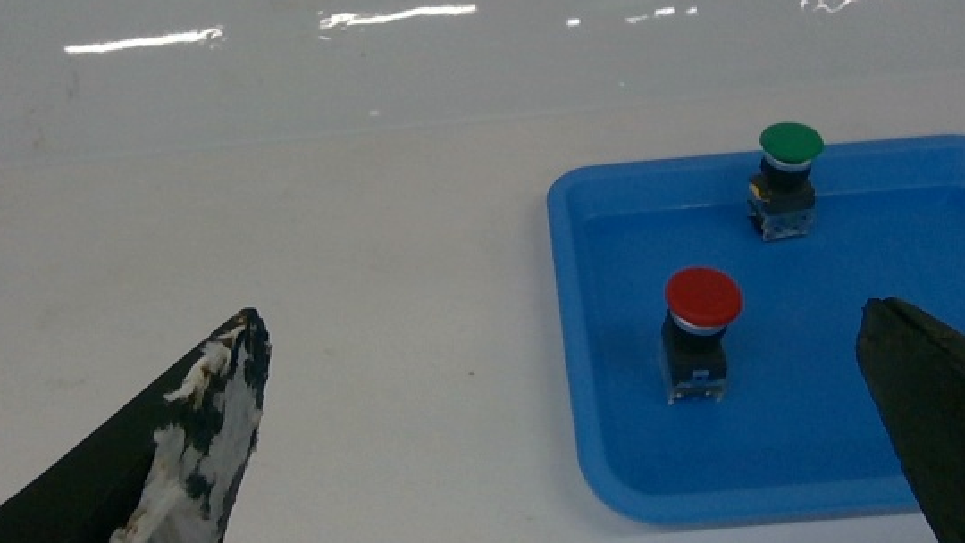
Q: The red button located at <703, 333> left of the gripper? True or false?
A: false
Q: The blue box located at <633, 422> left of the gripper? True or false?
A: false
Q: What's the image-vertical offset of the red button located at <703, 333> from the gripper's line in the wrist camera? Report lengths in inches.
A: 7.2 down
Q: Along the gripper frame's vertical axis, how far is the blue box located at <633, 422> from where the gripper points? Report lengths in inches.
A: 9.7 down
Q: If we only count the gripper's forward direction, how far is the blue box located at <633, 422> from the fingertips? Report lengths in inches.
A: 7.5
